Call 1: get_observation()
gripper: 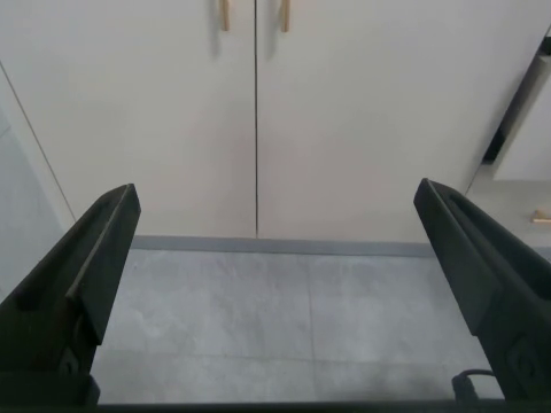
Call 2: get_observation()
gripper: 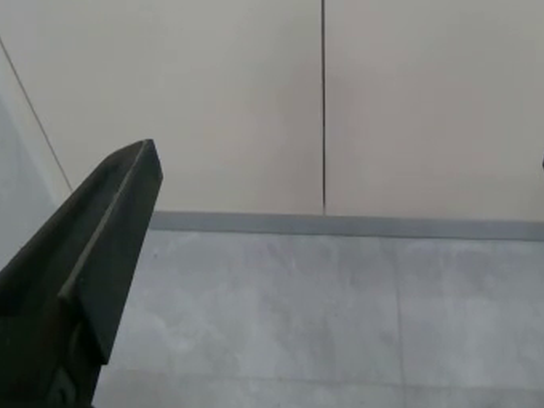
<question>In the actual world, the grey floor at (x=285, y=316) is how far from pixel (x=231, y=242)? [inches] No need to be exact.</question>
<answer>Just about 7 inches.</answer>
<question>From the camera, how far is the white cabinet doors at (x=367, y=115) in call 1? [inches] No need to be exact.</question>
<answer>Estimated at 25 inches.</answer>
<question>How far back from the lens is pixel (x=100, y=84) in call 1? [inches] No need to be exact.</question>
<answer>22 inches, roughly.</answer>
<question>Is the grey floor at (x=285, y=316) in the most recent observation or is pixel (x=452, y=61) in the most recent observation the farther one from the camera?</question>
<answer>My answer is the grey floor at (x=285, y=316) in the most recent observation.</answer>
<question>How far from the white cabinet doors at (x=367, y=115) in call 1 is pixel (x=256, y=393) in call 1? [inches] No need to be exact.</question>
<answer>Looks like 22 inches.</answer>
